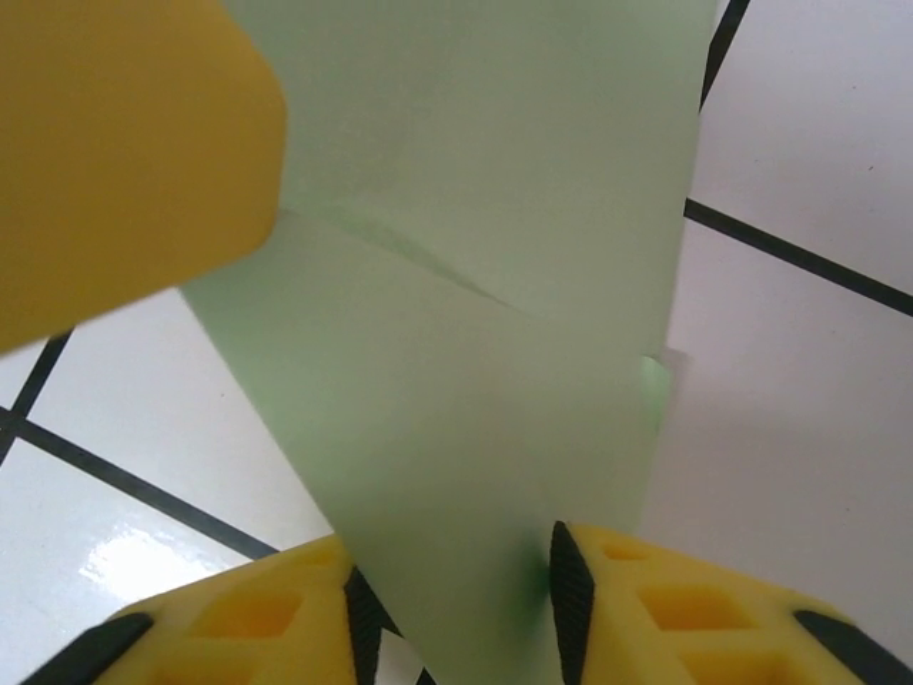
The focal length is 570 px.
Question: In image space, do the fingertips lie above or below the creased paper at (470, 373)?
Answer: below

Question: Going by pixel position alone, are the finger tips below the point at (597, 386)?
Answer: yes

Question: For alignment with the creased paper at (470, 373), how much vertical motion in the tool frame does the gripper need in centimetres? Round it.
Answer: 2 cm up

